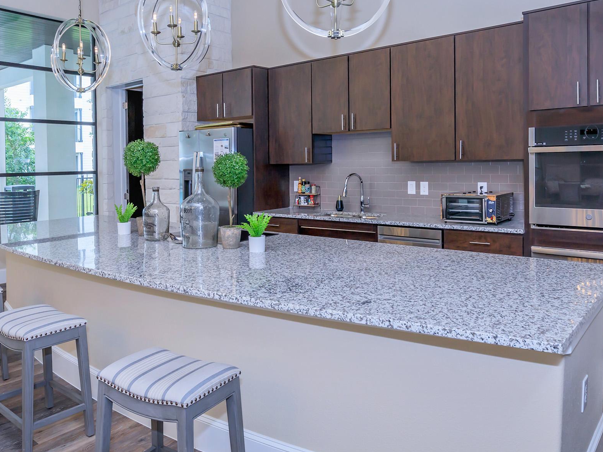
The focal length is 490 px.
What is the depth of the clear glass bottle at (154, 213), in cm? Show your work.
Opposite edges: (155, 186), (155, 241)
Physical size ≈ 30.8 cm
Size in the image = 241 - 186 = 55 px
Depth = focal length · physical size / size in the image = 490 · 30.8 / 55 = 274.4 cm
